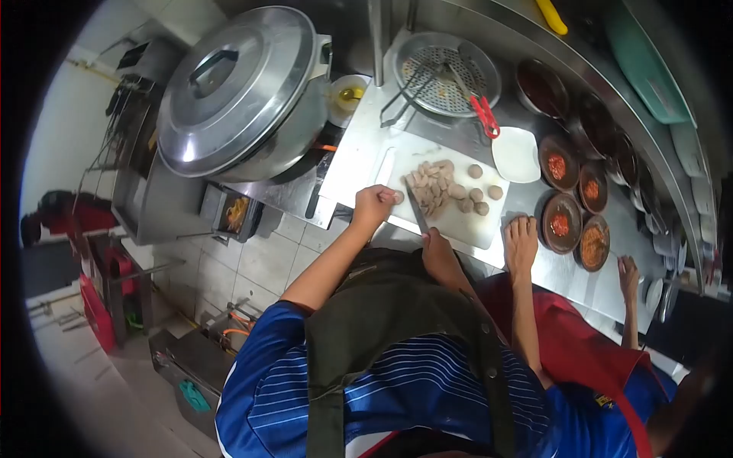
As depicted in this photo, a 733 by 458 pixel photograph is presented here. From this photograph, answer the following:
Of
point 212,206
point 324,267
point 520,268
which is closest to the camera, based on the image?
point 324,267

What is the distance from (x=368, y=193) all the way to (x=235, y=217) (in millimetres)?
899

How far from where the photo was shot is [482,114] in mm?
418

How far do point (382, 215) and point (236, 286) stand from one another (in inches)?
63.93

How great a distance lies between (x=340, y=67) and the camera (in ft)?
2.40

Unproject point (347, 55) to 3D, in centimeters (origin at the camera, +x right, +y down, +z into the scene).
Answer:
(-12.2, -66.9, 70.0)

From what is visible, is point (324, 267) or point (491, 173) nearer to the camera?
point (324, 267)

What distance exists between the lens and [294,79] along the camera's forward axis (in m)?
0.38

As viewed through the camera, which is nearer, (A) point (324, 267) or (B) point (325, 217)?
(A) point (324, 267)

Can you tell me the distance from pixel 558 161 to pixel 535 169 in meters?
0.09

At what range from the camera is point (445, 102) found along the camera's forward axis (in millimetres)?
488

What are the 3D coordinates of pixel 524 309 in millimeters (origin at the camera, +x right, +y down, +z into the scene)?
(320, 172, 426)

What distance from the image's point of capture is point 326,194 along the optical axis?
0.55 m

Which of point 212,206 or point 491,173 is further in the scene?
point 212,206

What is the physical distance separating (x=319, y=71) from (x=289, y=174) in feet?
1.55

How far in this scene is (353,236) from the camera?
427mm

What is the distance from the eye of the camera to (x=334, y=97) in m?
0.74

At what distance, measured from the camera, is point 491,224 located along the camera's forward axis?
20.19 inches

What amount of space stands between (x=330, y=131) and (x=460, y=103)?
45.5cm

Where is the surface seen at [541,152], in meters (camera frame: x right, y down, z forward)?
(0.434, -0.212, 0.494)

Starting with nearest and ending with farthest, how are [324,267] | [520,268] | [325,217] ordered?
[324,267]
[520,268]
[325,217]

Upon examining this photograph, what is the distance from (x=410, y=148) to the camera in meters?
0.52

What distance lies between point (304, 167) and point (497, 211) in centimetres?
64.9
